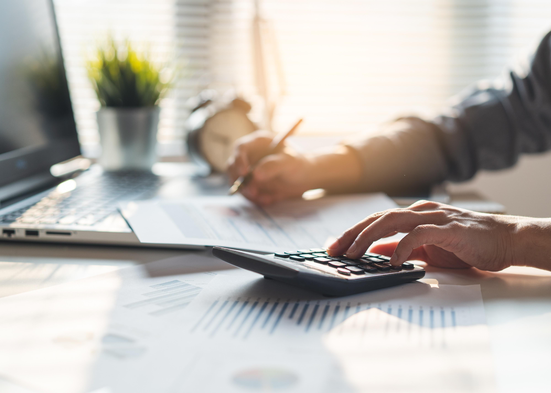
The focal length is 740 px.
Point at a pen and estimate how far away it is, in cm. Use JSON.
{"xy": [271, 150], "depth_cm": 86.5}
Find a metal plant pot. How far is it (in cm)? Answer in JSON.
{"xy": [128, 137], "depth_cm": 102.9}
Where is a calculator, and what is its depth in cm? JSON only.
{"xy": [324, 270], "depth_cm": 53.8}
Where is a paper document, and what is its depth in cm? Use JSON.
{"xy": [250, 220], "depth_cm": 72.1}
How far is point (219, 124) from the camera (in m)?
1.07
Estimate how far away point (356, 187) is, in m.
0.91
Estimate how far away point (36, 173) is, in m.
0.88
